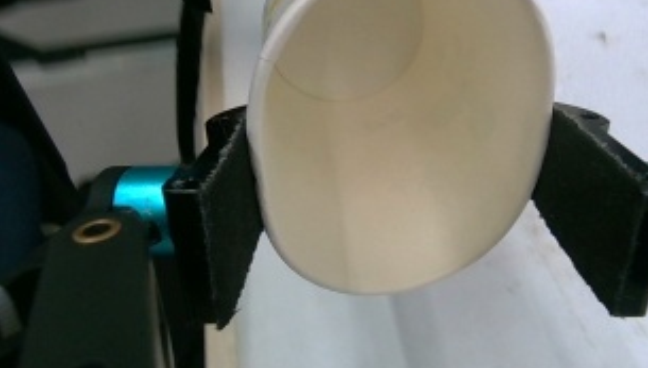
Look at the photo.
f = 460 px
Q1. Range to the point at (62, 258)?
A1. That's 0.068 metres.

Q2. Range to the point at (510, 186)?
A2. That's 0.106 metres.

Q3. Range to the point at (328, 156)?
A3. That's 0.127 metres.

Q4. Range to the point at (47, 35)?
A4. That's 1.465 metres.

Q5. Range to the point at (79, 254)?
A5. That's 0.069 metres.

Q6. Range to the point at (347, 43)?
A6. That's 0.134 metres.

